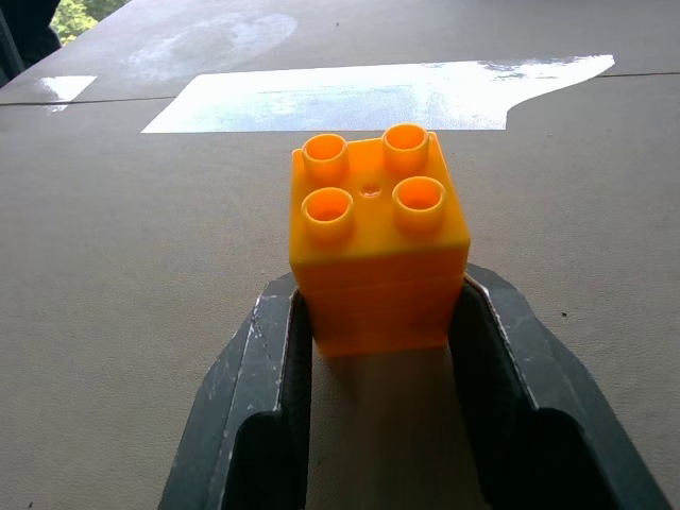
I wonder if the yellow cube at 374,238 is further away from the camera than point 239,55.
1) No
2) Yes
1)
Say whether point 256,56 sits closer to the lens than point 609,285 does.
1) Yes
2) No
2)
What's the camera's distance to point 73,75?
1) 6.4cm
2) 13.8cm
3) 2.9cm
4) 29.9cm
4)
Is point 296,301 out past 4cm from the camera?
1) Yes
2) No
1)
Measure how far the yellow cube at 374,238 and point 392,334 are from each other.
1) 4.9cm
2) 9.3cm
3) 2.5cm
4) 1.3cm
3)
